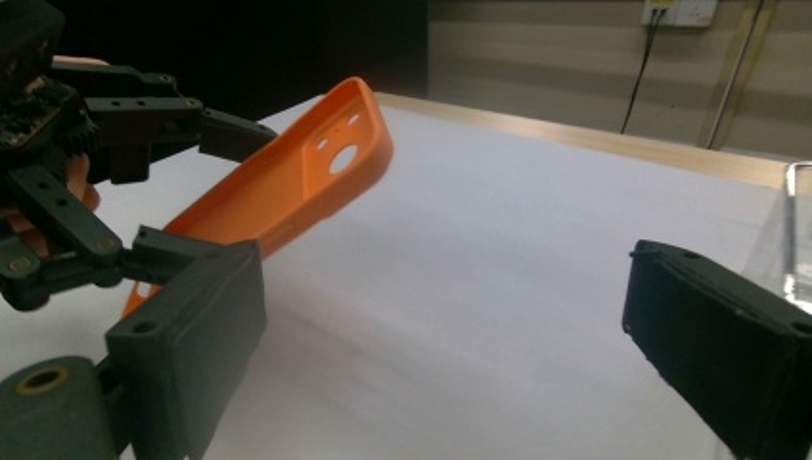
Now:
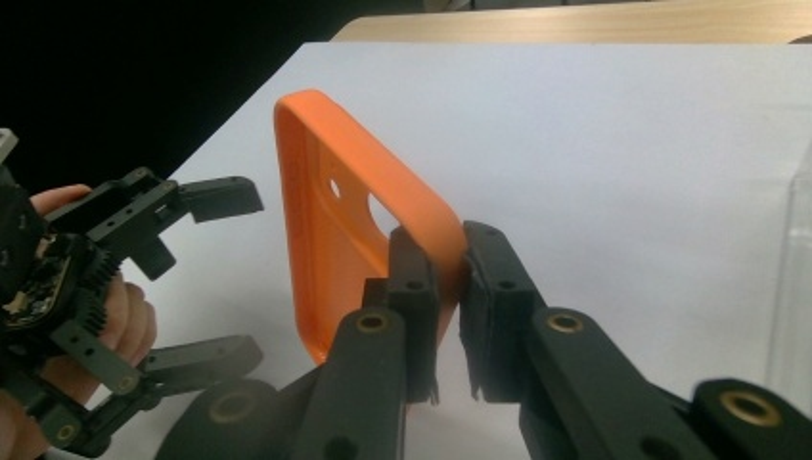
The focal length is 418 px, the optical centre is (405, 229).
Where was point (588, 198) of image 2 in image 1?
[561, 255]
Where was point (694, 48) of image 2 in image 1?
[661, 167]
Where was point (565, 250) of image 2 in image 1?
[534, 292]
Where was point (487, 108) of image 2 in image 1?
[478, 172]
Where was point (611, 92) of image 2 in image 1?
[590, 183]
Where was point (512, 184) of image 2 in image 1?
[491, 232]
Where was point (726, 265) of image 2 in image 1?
hidden
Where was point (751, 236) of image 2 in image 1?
hidden
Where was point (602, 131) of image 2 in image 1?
[579, 208]
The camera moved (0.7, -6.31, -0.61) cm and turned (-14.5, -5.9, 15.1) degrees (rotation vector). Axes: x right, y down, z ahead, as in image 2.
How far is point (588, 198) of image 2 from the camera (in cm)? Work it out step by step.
Match in image 1: (561, 255)
Lens distortion: small
With the camera's turn undone = (561, 255) rotated by (14.5, 5.9, -15.1) degrees = (604, 97)
Disparity in y = 97 − 198 = -101 px
Pixels from centre = 97 − 229 = -132 px
Depth = (focal length × move down − pixels from centre × move ahead) ÷ disparity = (418 × (-6.31) − (-132) × (-0.61)) ÷ (-101) = (-2637.58 − 80.52) ÷ (-101) = -2718.1 ÷ (-101) = 26.9 cm
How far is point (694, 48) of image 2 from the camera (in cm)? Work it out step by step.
Match in image 1: (661, 167)
Lens distortion: small
With the camera's turn undone = (661, 167) rotated by (14.5, 5.9, -15.1) degrees = (709, -42)
Disparity in y = -42 − 48 = -90 px
Pixels from centre = -42 − 229 = -271 px
Depth = (focal length × move down − pixels from centre × move ahead) ÷ disparity = (418 × (-6.31) − (-271) × (-0.61)) ÷ (-90) = (-2637.58 − 165.31) ÷ (-90) = -2802.89 ÷ (-90) = 31.1 cm
